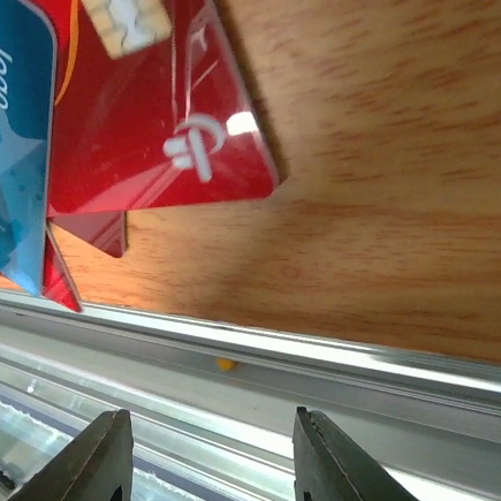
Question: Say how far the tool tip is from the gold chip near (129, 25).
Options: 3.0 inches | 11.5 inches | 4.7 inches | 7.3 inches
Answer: 3.0 inches

